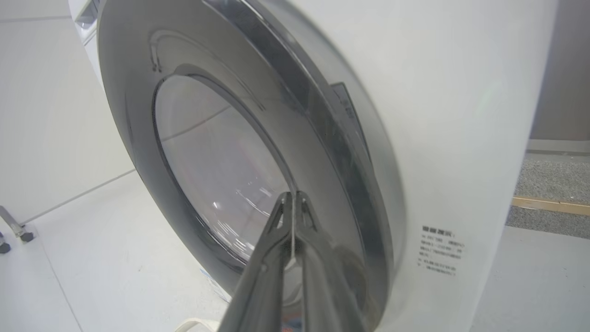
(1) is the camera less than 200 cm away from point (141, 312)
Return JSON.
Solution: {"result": true}
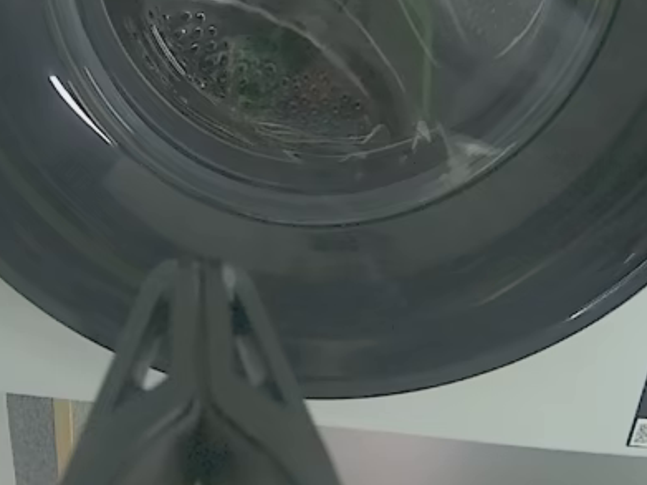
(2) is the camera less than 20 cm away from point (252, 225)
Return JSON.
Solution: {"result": false}
